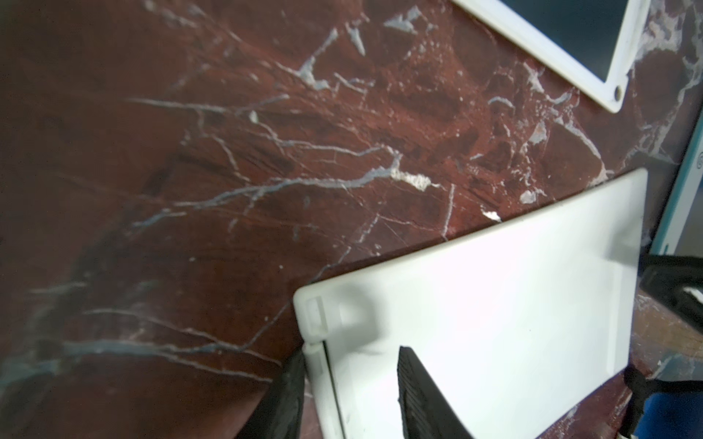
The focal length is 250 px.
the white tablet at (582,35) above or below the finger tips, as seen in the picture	above
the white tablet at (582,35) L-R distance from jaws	right by 11.9 cm
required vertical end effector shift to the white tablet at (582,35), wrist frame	up by 11.0 cm
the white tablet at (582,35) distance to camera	12.6 cm
